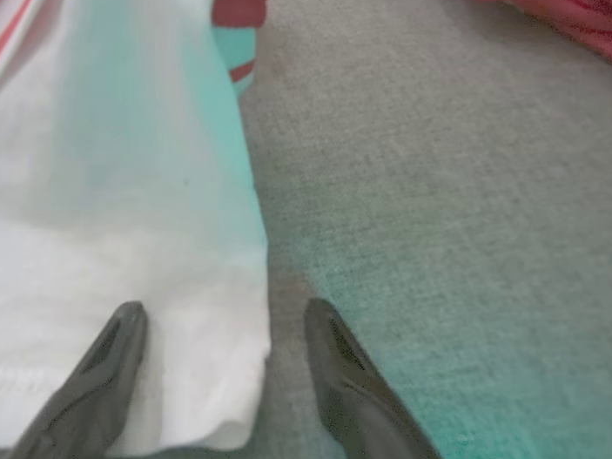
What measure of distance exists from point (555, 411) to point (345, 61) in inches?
4.56

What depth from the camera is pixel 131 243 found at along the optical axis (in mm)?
100

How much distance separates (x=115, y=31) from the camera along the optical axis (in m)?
0.094

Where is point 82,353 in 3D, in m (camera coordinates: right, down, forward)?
(-0.050, 0.028, 0.087)

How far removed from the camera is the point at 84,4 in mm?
91

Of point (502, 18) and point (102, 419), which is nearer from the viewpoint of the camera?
point (102, 419)

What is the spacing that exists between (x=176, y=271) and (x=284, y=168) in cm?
4.1

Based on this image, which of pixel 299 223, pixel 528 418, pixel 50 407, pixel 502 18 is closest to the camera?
pixel 50 407

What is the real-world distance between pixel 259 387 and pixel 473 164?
82mm

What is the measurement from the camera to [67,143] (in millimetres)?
96

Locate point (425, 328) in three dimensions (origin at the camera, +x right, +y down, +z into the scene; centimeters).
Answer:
(2.5, 2.1, 9.6)

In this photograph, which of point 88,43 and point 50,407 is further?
point 88,43

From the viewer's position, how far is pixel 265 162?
121mm

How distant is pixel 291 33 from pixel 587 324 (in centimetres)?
12.7

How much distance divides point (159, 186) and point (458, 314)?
0.241 feet

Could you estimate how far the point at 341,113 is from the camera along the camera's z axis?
0.444 feet

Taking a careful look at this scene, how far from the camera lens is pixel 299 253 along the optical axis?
10.4cm

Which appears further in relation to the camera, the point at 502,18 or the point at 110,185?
the point at 502,18

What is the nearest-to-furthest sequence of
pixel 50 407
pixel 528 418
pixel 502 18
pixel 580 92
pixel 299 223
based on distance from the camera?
pixel 50 407 < pixel 528 418 < pixel 299 223 < pixel 580 92 < pixel 502 18

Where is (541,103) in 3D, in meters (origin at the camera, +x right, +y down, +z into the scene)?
(0.068, -0.036, 0.144)

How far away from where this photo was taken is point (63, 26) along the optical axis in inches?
3.58

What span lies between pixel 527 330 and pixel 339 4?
13.8cm

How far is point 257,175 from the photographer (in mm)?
117
